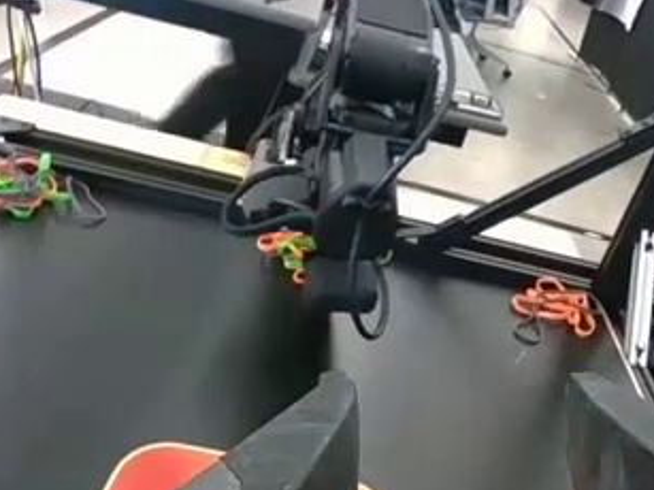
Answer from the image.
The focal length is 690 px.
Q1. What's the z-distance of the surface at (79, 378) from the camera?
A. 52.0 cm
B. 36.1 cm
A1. A.

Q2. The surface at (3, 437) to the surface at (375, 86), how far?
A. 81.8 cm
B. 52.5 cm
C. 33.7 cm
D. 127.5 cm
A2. C.

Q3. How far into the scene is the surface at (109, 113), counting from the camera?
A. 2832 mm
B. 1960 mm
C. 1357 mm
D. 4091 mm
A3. A.

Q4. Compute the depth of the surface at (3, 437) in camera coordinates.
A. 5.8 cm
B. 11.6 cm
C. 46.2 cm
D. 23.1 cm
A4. C.

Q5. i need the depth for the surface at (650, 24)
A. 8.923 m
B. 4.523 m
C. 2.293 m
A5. B.

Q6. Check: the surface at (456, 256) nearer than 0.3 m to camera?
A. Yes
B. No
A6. B.

